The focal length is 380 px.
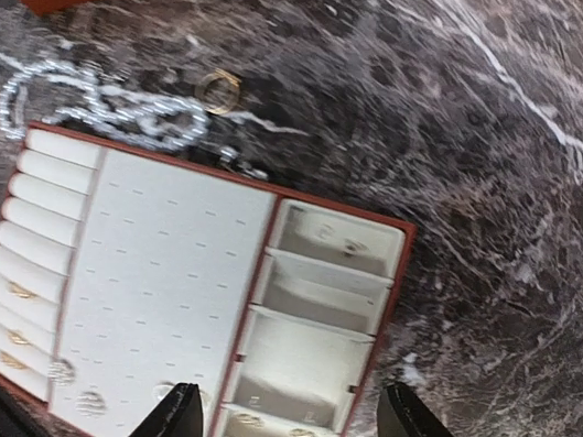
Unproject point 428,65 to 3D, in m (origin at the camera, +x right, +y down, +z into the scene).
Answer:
(0.075, -0.084, 0.186)

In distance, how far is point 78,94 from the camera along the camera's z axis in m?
0.197

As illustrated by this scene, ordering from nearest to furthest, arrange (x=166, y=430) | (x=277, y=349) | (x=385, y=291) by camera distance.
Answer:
(x=166, y=430), (x=385, y=291), (x=277, y=349)

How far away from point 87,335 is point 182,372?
0.052 metres

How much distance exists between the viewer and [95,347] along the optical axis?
16.1 cm

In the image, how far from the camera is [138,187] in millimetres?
166

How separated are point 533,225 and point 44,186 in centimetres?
26.3

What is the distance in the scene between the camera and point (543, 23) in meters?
0.184

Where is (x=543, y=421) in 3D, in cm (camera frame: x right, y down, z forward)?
(14.8, 12.0, 16.6)

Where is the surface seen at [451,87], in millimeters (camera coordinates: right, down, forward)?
(87, -71, 185)

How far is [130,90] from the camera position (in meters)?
0.195

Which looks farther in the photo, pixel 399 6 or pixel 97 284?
pixel 399 6

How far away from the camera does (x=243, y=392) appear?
0.178 meters

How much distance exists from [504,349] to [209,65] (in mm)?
222

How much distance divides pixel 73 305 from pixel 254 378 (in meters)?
0.098

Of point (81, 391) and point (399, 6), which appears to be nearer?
point (81, 391)

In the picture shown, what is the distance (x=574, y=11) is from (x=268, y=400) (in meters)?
0.314

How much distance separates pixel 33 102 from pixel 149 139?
0.099 m

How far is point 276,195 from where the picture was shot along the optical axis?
16.2cm

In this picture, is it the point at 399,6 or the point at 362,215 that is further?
the point at 399,6

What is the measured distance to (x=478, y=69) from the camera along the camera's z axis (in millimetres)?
184

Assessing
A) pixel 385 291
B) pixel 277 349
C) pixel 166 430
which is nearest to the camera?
pixel 166 430

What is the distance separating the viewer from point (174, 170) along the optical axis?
0.166m
